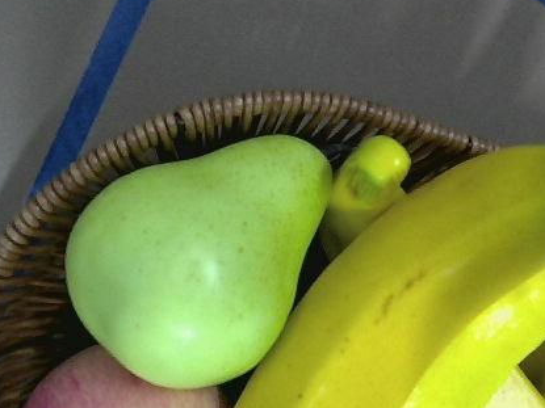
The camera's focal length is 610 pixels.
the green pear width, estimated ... 6.6 cm
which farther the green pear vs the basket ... the basket
